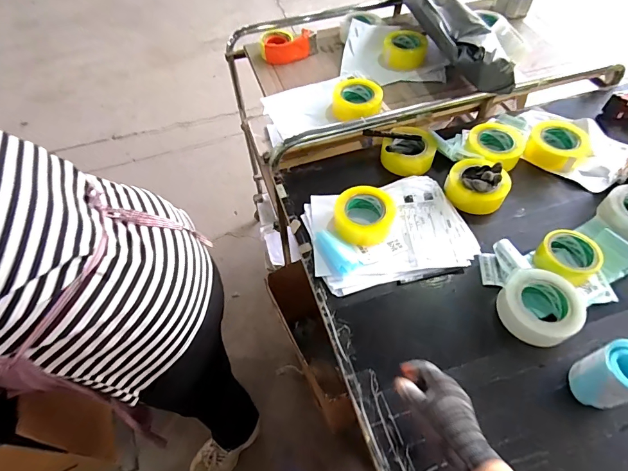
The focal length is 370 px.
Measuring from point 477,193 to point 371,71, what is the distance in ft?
1.535

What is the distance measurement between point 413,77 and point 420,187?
13.86 inches

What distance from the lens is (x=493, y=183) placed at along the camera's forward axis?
29.29 inches

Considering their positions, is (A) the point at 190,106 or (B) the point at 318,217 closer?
(B) the point at 318,217

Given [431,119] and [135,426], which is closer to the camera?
[135,426]

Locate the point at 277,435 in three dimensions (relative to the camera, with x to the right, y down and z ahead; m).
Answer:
(-0.129, 0.711, 1.324)

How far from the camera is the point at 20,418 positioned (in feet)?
2.301

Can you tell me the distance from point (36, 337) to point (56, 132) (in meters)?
2.091

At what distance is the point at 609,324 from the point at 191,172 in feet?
5.937

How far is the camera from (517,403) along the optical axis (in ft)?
1.897

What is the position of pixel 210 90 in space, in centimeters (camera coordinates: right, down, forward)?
(-60.2, -84.9, 217.5)

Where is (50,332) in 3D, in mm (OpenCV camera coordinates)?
(-376, 139, 532)

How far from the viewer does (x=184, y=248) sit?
688mm

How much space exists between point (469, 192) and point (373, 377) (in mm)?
414

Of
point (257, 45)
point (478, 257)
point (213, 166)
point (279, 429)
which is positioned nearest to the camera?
point (478, 257)

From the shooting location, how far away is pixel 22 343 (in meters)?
0.518

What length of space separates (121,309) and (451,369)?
0.537 m

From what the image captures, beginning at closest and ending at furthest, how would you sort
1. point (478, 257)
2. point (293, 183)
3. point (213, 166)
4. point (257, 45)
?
point (478, 257) < point (293, 183) < point (257, 45) < point (213, 166)

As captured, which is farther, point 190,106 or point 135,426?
point 190,106

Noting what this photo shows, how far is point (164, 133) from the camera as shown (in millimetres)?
2104

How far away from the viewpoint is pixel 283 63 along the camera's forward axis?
102.8 cm

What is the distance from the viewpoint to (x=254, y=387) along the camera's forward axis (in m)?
1.467

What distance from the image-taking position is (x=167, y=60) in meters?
2.556
